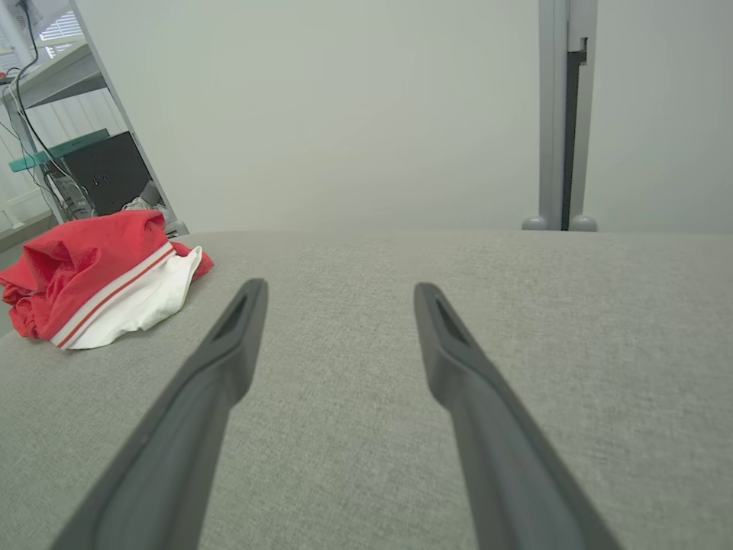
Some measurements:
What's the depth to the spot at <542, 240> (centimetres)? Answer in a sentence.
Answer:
The depth of the spot at <542, 240> is 35.5 centimetres.
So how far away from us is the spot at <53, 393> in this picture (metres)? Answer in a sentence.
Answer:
In this image, the depth of the spot at <53, 393> is roughly 0.301 metres.
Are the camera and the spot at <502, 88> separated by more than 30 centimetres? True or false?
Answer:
true
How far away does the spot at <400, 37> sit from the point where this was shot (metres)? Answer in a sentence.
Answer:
The spot at <400, 37> lies at roughly 0.576 metres from the camera.
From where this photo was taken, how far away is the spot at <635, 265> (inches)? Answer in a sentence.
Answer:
The spot at <635, 265> is at a depth of 11.5 inches.
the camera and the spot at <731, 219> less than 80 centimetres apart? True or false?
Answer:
true
